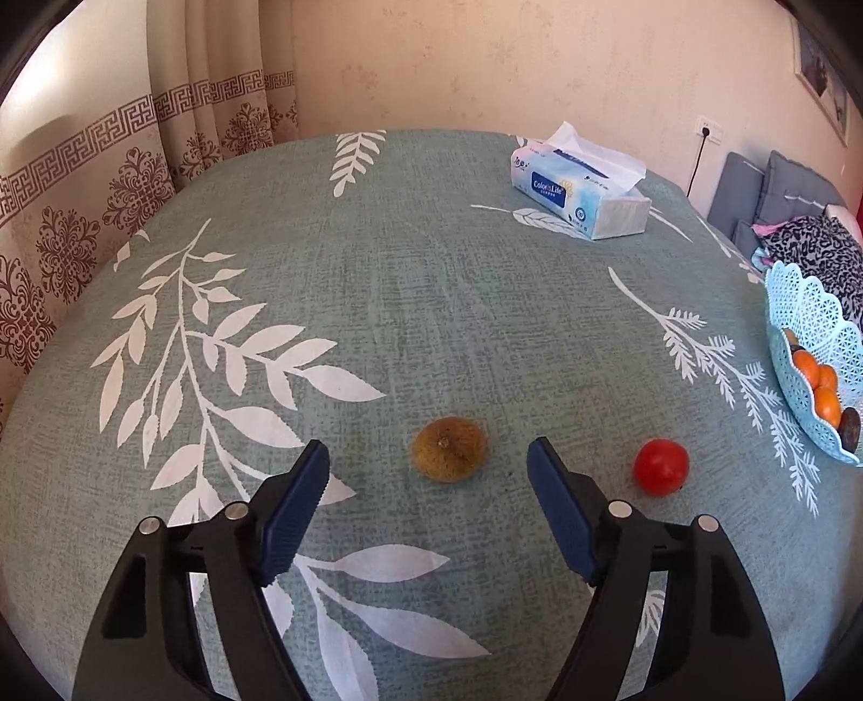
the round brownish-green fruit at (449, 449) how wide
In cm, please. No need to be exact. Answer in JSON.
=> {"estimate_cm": 3}
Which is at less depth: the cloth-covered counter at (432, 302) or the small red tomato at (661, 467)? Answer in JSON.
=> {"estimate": "small red tomato"}
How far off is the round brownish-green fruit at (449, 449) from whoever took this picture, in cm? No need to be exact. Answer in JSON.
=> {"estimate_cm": 12}
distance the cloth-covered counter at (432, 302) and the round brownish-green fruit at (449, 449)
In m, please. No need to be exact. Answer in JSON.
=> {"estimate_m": 0.10}
